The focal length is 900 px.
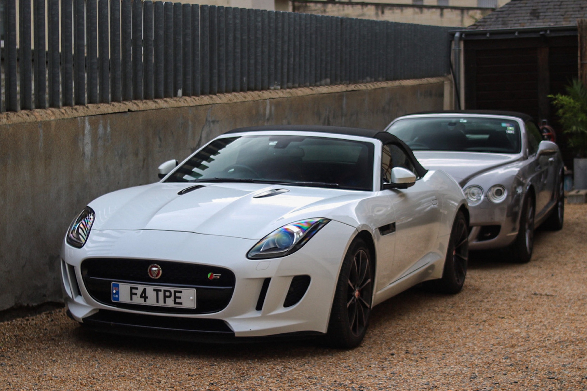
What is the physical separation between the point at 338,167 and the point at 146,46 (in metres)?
2.93

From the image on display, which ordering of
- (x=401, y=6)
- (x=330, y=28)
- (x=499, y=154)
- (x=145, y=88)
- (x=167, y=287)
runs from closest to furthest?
(x=167, y=287) < (x=145, y=88) < (x=499, y=154) < (x=330, y=28) < (x=401, y=6)

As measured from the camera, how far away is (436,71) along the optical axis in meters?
19.3

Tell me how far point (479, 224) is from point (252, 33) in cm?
353

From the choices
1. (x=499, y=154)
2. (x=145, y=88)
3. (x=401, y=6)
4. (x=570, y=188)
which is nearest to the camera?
(x=145, y=88)

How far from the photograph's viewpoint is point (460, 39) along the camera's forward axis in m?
20.3

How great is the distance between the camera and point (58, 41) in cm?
729

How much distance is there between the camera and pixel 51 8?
23.8ft

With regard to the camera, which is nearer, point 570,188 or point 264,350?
point 264,350

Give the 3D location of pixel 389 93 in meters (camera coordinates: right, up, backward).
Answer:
(1.65, 1.76, -15.59)

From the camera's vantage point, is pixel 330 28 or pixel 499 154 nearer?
pixel 499 154

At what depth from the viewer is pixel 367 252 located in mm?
5851

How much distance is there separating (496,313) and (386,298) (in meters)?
1.11

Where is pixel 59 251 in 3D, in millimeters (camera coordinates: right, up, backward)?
(-1821, -434, -6940)

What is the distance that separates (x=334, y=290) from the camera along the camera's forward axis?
5406 millimetres

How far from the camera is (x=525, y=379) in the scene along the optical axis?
4.98 metres

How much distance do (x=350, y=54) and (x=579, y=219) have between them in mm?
4245

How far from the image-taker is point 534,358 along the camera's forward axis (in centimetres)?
548

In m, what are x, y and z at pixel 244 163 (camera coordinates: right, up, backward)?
(-0.36, 0.24, -6.62)

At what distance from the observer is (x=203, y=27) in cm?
950

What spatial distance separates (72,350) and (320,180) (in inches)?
82.2

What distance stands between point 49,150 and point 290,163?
6.21ft

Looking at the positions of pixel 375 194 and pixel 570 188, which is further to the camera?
pixel 570 188
